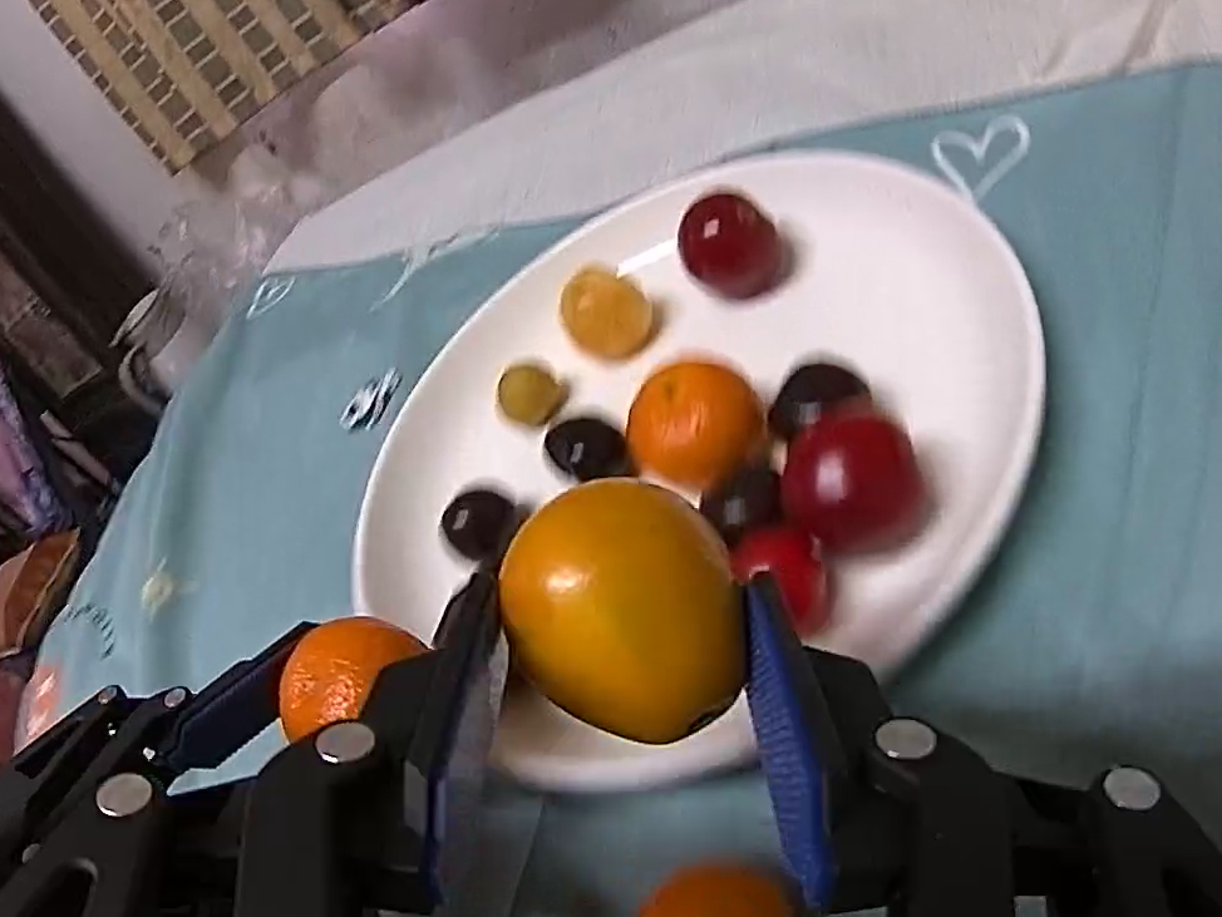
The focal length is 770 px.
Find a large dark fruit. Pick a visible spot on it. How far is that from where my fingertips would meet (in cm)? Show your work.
Where the fingertips would meet: pixel (635, 612), depth ≈ 12.9 cm
Large dark fruit: pixel (816, 388), depth ≈ 22.6 cm
Forward = object depth - fingertip depth = 22.6 - 12.9 = 9.7 cm
Right of the fingertips ≈ 5.5 cm
Down from the fingertips ≈ -4.0 cm
Distance = √(forward² + right² + down²) = √(9.7² + 5.5² + (-4.0)²) = 11.8 cm
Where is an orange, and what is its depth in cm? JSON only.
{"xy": [335, 665], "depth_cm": 16.6}
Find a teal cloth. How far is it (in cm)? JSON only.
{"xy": [1206, 580], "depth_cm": 14.3}
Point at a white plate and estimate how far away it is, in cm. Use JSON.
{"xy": [900, 285], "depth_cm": 26.2}
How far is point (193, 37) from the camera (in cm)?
97.4
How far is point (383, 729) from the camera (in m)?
0.082
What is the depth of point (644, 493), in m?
0.117
